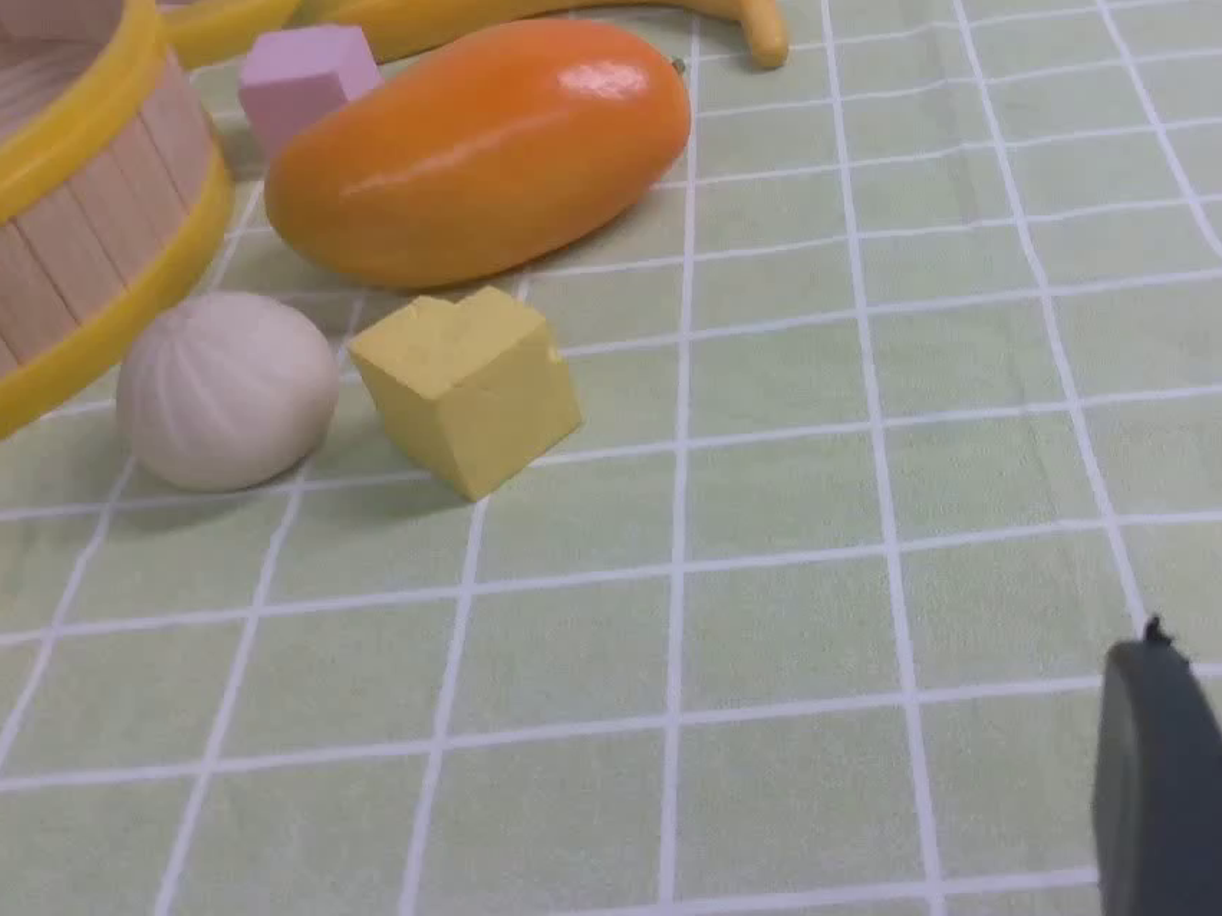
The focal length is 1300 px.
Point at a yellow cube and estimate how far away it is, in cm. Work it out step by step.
Location: (461, 365)
Edges: (418, 297), (522, 468)
Span in pixels = sqrt((522 - 418)^2 + (468 - 297)^2) = 200 px
Real span ≈ 4.7 cm
Depth = focal length * real span / span in pixels = 1300 * 4.7 / 200 = 30.6 cm
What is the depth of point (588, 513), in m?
0.304
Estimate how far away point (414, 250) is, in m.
0.353
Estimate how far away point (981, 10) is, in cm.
45.6
